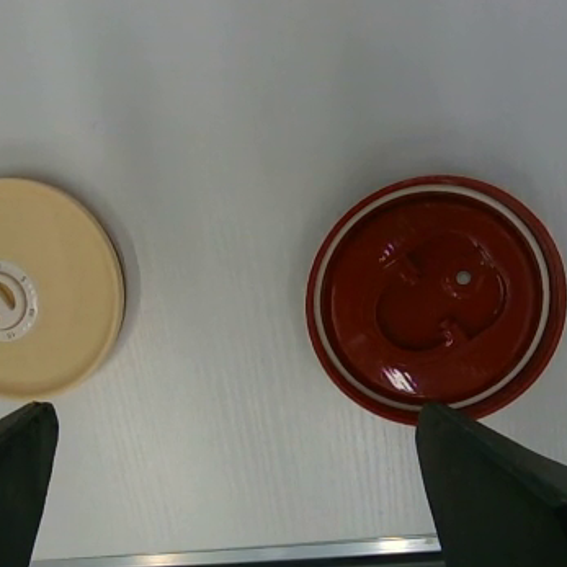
Input: The red round lid: still ahead of the fingertips after they advance 0.2 metres in the direction they face? Return a boolean.
Output: False
Input: Is the gripper to the left of the red round lid in the image? Return a boolean.
Output: True
